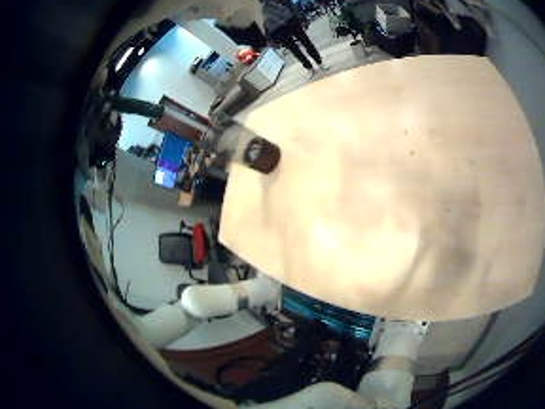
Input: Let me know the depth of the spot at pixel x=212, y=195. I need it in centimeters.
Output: approx. 227.0 cm
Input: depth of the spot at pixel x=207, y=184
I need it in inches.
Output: approx. 85.4 in
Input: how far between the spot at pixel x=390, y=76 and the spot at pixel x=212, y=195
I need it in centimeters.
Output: approx. 242.8 cm
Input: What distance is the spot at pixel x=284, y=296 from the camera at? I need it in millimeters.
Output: approx. 487 mm
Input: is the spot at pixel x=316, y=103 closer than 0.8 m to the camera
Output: yes
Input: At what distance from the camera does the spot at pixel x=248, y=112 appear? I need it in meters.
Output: approx. 2.732 m
